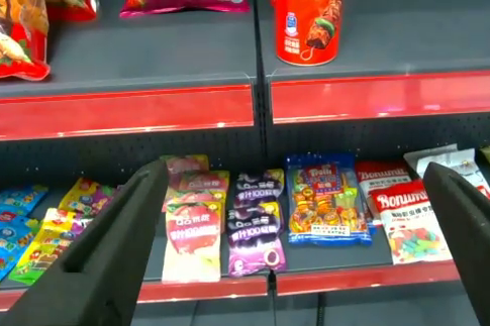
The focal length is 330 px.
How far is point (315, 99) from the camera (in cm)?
31.1
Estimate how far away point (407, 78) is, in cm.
30.4
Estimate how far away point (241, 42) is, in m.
0.357
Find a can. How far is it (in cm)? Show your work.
Pixel: (308, 19)
Opposite edges: (275, 32), (338, 32)
Apparent size = 338 - 275 = 63 px
Physical size ≈ 6.1 cm
Distance from the camera = focal length × physical size / apparent size = 330 × 6.1 / 63 = 32.0 cm
